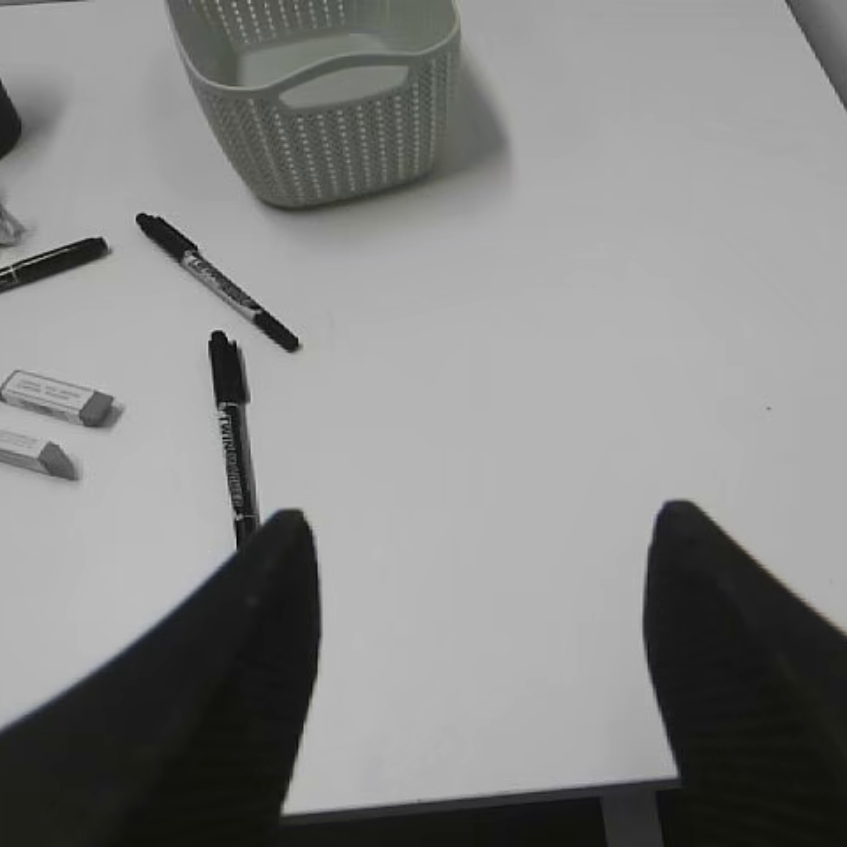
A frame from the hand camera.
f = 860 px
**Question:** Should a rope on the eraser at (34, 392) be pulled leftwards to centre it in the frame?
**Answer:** no

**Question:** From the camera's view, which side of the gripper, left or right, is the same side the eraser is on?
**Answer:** left

